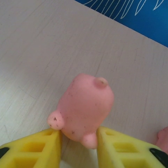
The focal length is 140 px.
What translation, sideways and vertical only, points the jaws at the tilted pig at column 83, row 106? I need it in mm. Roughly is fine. right: 2, up: 28
